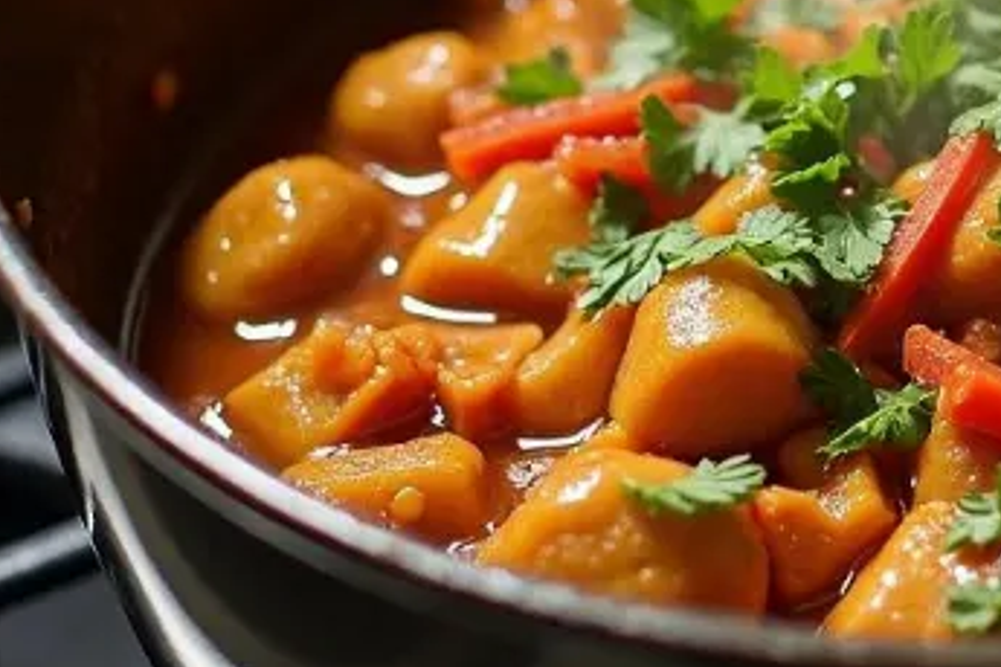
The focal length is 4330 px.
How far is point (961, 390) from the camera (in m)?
0.55
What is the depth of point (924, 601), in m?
0.52
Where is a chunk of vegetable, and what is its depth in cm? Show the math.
Position in the image: (631, 535)
Edges: (512, 511), (767, 569)
Apparent span = √((767 - 512)² + (569 - 511)²) = 262 px
Actual span ≈ 3.2 cm
Depth = focal length · actual span / apparent span = 4330 · 3.2 / 262 = 52.9 cm
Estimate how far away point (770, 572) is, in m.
0.55
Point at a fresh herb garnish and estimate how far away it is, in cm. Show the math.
Position in the image: (700, 488)
Edges: (633, 500), (764, 477)
Apparent span = √((764 - 633)² + (500 - 477)²) = 133 px
Actual span ≈ 1.6 cm
Depth = focal length · actual span / apparent span = 4330 · 1.6 / 133 = 52.1 cm
